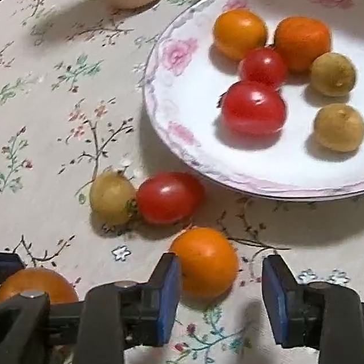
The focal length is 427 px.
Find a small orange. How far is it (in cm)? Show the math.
Pixel: (206, 262)
Edges: (196, 226), (217, 299)
Apparent size = sqrt((217 - 196)^2 + (299 - 226)^2) = 76 px
Real size: about 3.4 cm
Distance from the camera = focal length * real size / apparent size = 427 * 3.4 / 76 = 19.1 cm
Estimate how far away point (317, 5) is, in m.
0.280
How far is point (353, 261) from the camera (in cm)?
19.2
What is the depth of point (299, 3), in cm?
28.3
